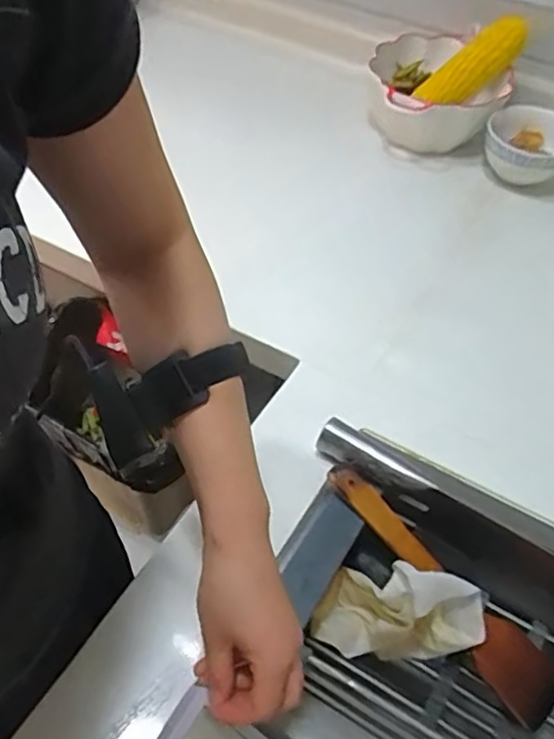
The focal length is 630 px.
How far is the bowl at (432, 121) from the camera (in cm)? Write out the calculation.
Endpoints: (369, 91), (513, 91)
Actual size ≈ 18.7 cm
Size in the image = 513 - 369 = 144 px
Depth = focal length × actual size / size in the image = 630 × 18.7 / 144 = 81.8 cm
